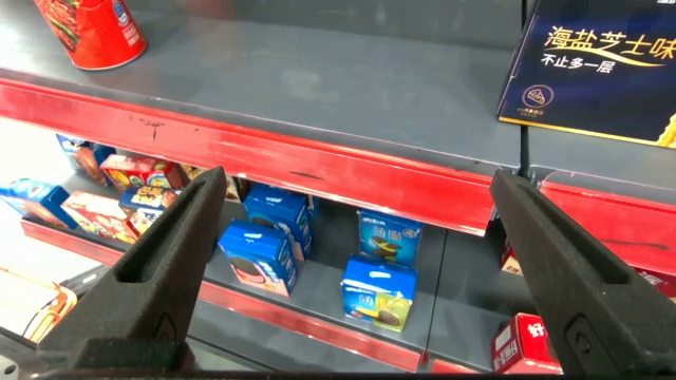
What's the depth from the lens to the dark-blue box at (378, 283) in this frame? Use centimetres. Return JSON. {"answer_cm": 49.5}
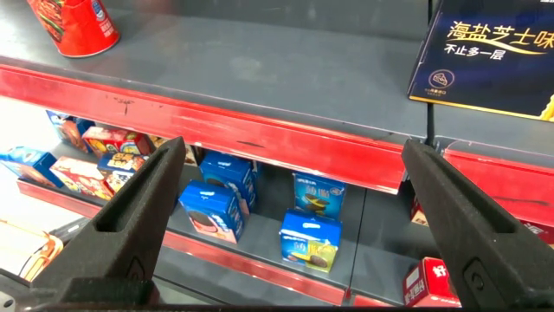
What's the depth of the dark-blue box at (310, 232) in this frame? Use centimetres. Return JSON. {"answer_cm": 49.5}
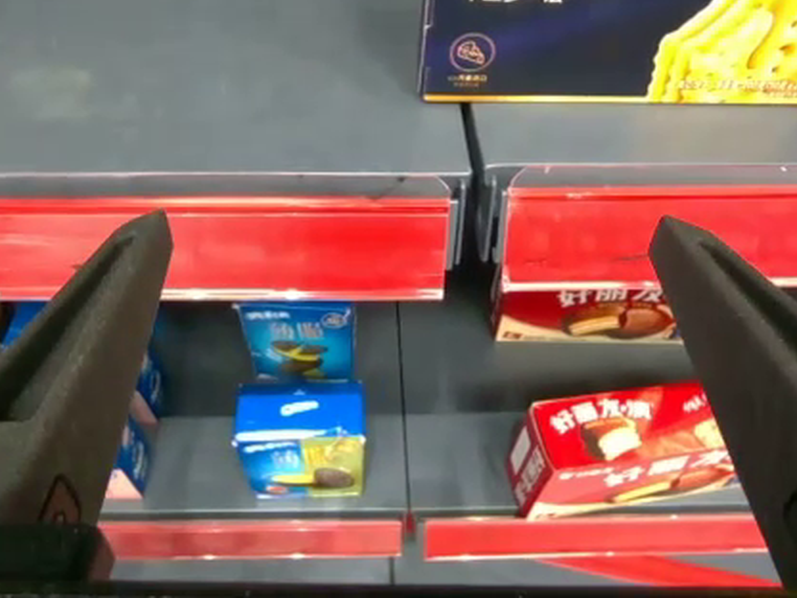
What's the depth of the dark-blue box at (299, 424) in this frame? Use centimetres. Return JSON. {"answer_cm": 49.5}
